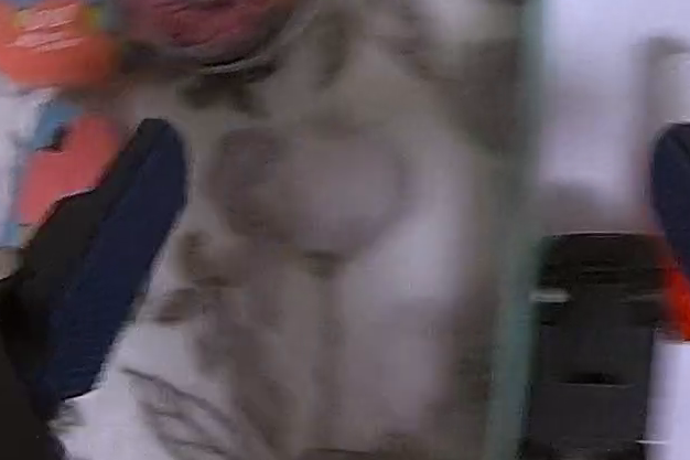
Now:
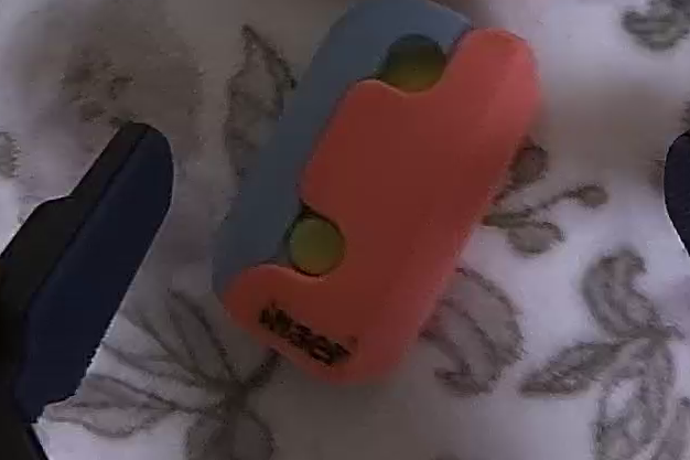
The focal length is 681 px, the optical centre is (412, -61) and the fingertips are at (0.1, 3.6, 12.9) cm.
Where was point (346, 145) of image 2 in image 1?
[33, 191]
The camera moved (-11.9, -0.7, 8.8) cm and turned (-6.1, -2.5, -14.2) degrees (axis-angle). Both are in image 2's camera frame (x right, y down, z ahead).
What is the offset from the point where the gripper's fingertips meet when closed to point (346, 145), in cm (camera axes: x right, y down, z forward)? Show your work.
Match in image 1: (33, 191)
Lens distortion: too large to triangulate
Depth ~ 11.5 cm
Right of the camera = (x - centre x) * depth / focal length = (346 - 412) * 11.5 / 681 = -1.1 cm
Down from the camera = (y - centre y) * depth / focal length = (145 - (-61)) * 11.5 / 681 = 3.5 cm
Offset = (right, down, depth) - fingertips = (-1.1, 3.5, 11.5) - (0.1, 3.6, 12.9) = (-1.2, -0.1, -1.4) cm
Is that point where the fingertips would close? yes
